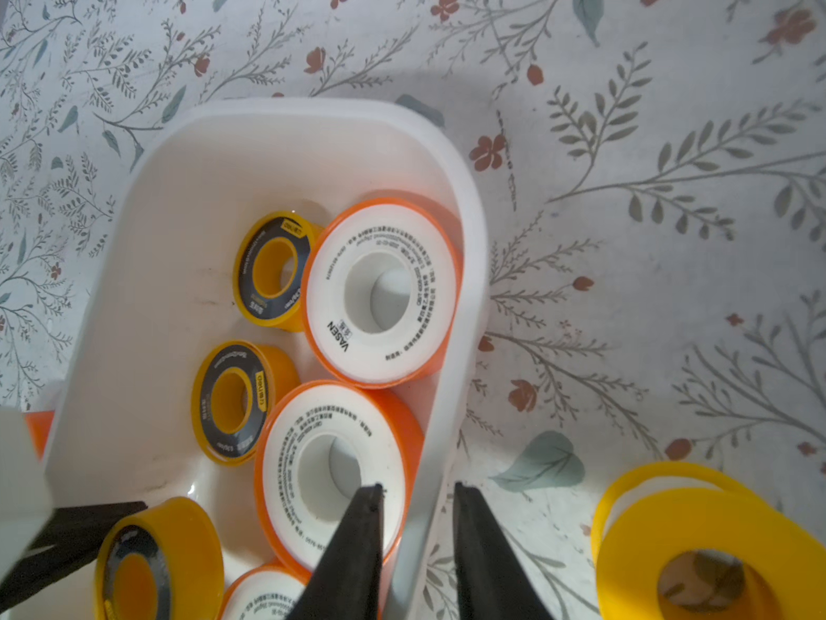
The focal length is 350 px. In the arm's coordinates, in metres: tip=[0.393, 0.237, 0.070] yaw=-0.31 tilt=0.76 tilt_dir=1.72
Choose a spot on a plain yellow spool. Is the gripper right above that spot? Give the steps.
Plain yellow spool: at (160, 567)
Spot straight below the gripper: (417, 509)
Offset right in the picture ≈ -0.107 m
Offset up in the picture ≈ -0.033 m
Picture right, in the arm's axes = (cos(yaw), sin(yaw)) = (cos(-0.31), sin(-0.31)) = (0.952, -0.305)
Picture up, in the arm's axes = (-sin(yaw), cos(yaw)) = (0.305, 0.952)
Move = offset right × picture right + offset up × picture up = -0.107 × (0.952, -0.305) + (-0.033) × (0.305, 0.952) = (-0.112, 0.001) m
Goal = tip + move = (0.393, 0.237) + (-0.112, 0.001) = (0.281, 0.238) m
Distance to move = √((-0.112)² + 0.001²) = 0.112 m
Lined up (within 0.02 m)? 0.112 ≥ 0.02, so no
